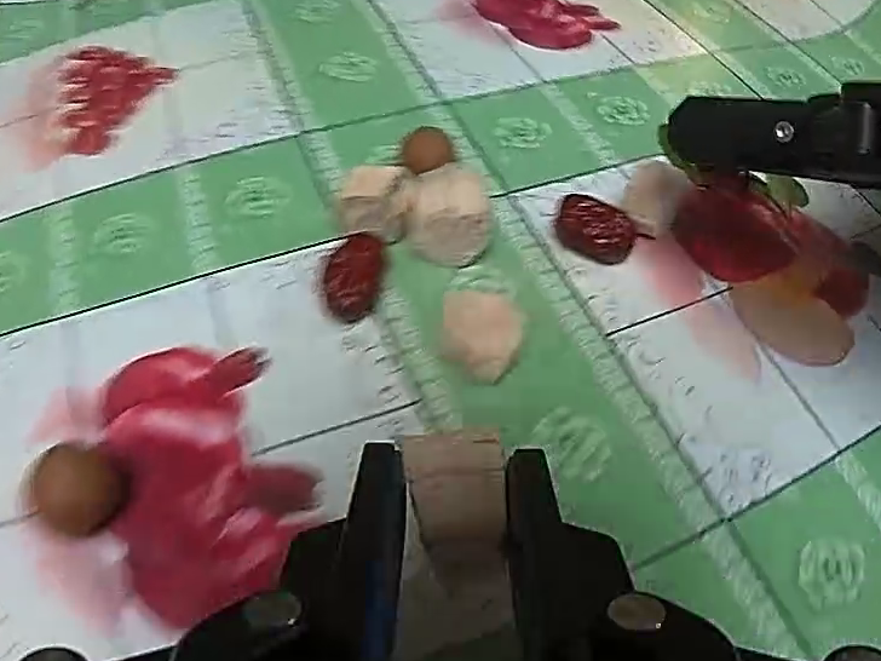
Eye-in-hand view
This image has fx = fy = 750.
Query: Not the length, the width: how wide is the pale fruit chunk near column 478, row 322? Roughly is fine.
Result: 2 cm
Query: Is the brown fruit near column 75, row 486 farther from the camera than the pale fruit chunk near column 478, row 322, or is it the other way around?
Result: the pale fruit chunk
